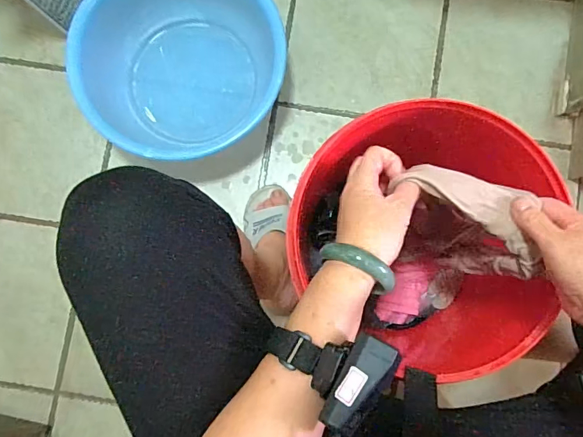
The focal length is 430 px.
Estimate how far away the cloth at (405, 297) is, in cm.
67.7
